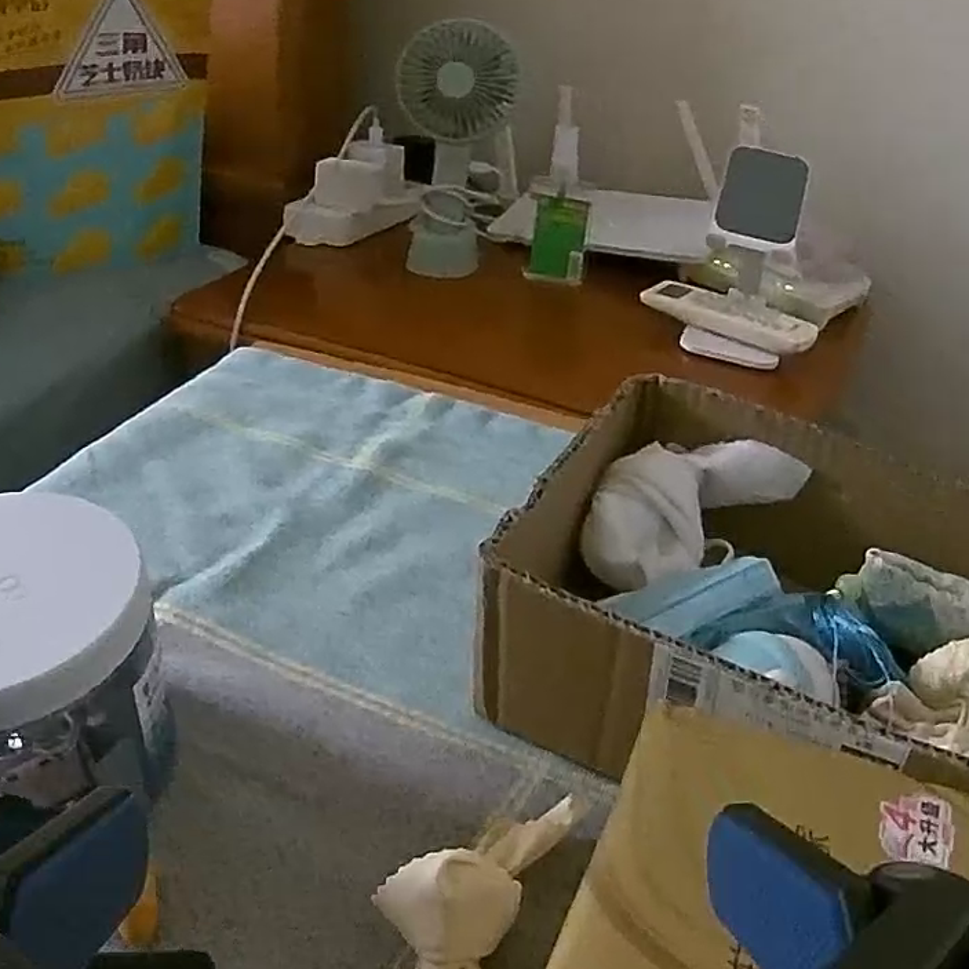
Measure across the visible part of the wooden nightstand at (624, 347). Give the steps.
Actual span ~ 45.9 cm
Edge pixels: (257, 290), (847, 382)
Span in pixels = sqrt((847 - 257)**2 + (382 - 290)**2) = 597 px
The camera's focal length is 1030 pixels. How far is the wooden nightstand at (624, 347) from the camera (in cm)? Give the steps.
Depth = focal length * actual span / span in pixels = 1030 * 45.9 / 597 = 79.2 cm
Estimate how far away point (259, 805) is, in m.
0.30
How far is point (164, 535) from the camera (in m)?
0.41
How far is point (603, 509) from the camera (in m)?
0.35
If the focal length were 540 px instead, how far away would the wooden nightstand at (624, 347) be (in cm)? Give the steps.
Depth = focal length * actual span / span in pixels = 540 * 45.9 / 597 = 41.5 cm
